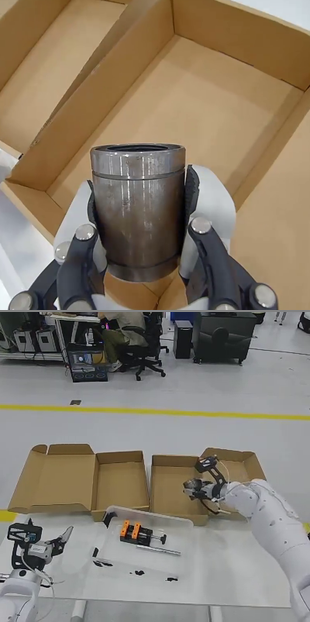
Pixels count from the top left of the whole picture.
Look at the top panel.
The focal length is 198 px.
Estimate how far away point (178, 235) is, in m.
0.106
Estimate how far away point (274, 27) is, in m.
0.199
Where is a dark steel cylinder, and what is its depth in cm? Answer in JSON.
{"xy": [138, 212], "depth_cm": 9.4}
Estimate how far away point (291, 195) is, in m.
0.156
